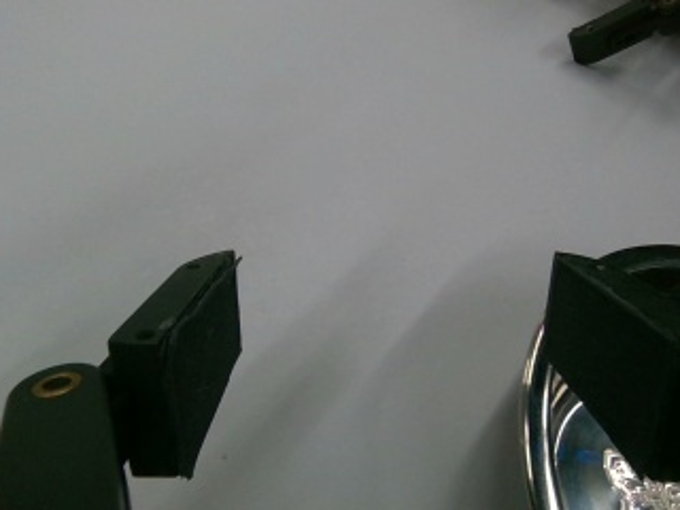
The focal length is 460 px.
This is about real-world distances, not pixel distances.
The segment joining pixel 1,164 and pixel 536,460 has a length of 21 cm.
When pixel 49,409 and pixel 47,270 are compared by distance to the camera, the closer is pixel 49,409.
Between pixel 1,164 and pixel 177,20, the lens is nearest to pixel 1,164.
